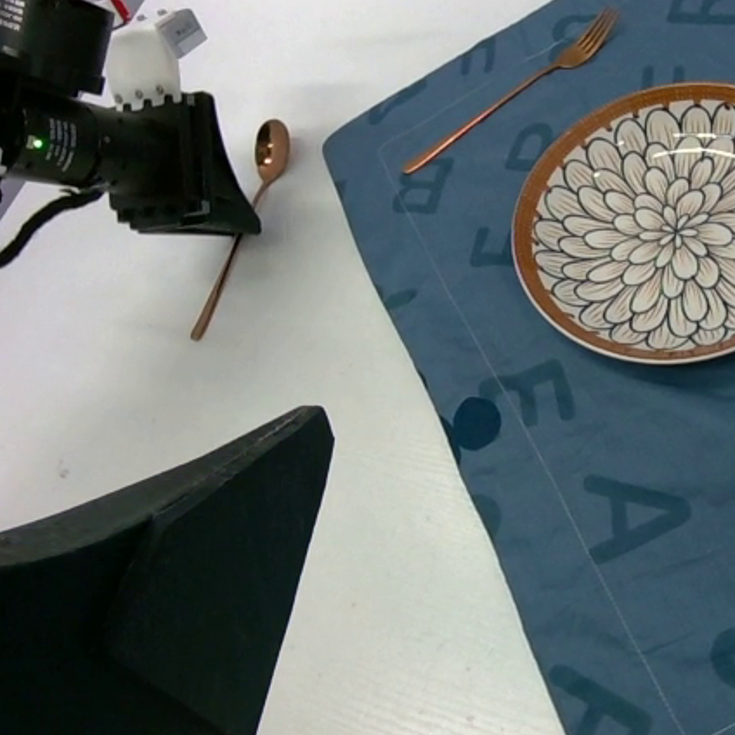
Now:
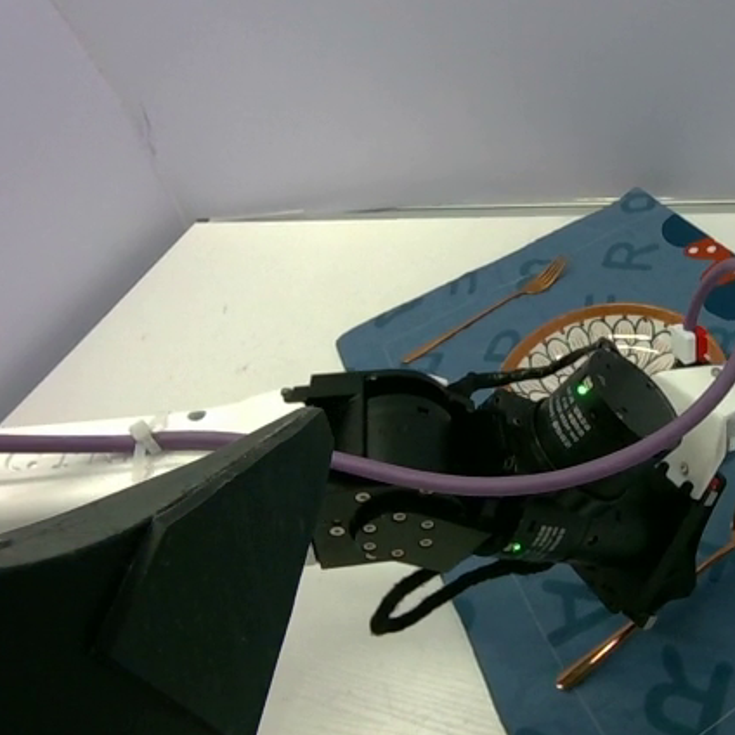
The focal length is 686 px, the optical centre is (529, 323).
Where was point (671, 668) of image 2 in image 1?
out of view
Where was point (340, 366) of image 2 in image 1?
[328, 181]
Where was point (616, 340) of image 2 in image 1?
[684, 140]
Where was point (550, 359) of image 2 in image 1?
[592, 169]
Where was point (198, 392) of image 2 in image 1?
hidden
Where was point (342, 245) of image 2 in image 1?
[326, 8]
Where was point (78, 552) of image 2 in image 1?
on the gripper
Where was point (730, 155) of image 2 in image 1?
out of view
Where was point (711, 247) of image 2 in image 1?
out of view
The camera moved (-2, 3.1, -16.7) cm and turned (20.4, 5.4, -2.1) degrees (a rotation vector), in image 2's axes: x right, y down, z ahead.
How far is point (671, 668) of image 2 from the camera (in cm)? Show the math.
In image 1: out of view, so can't triangulate
Estimated depth ≈ 44.4 cm
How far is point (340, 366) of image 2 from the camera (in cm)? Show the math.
In image 1: (328, 181)
Lens distortion: small
With the camera's turn undone = (328, 181) rotated by (-20.4, -5.4, 2.1) degrees = (259, 419)
Shift in x = 259 - 340 = -81 px
Pixels from centre = 259 - 529 = -270 px
Depth = (focal length · move right - pixels from centre · move ahead) / shift = (686 · (-2) - (-270) · (-16.7)) / (-81) = (-1372 - 4509) / (-81) = -5881 / (-81) = 72.6 cm
